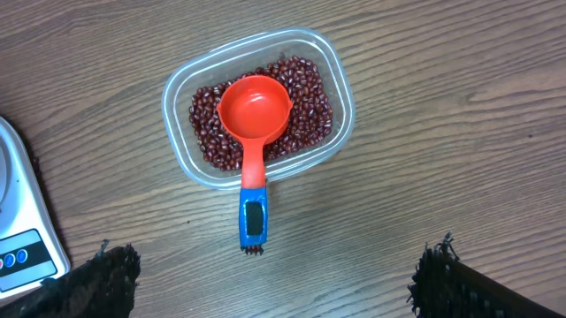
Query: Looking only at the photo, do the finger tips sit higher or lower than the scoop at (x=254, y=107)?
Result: lower
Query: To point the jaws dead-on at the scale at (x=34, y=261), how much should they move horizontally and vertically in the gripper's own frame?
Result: left by 26.9 cm and down by 16.0 cm
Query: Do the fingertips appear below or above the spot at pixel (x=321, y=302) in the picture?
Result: above
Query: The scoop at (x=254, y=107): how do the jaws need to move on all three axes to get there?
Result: left by 2.7 cm, up by 0.1 cm and forward by 19.8 cm
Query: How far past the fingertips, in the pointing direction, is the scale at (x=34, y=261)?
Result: ~16.1 cm
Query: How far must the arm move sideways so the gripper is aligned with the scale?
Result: left by 26.9 cm
